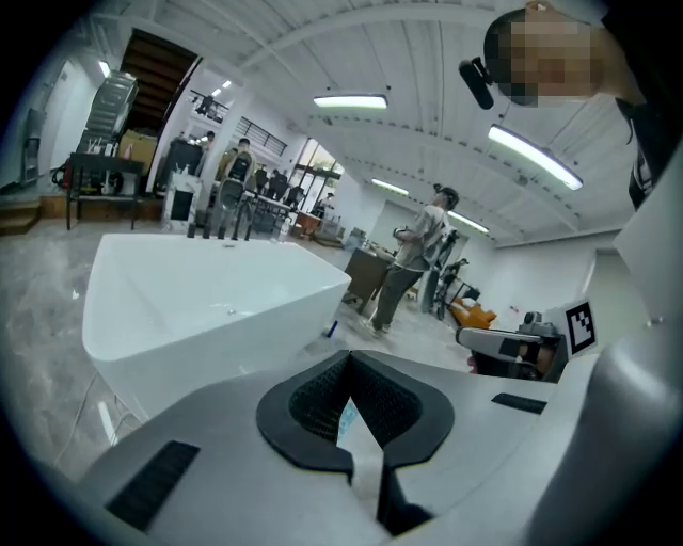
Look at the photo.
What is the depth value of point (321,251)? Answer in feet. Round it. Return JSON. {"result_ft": 15}
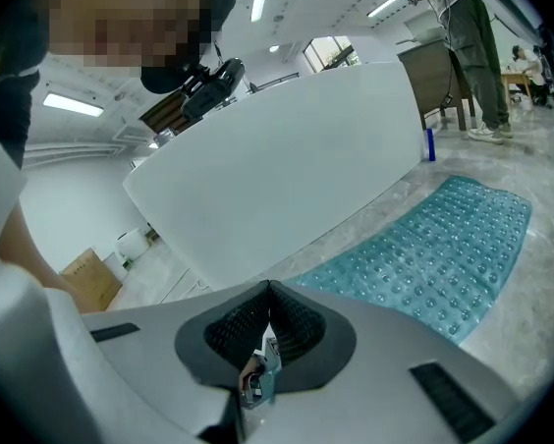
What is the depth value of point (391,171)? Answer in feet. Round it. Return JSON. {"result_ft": 2}
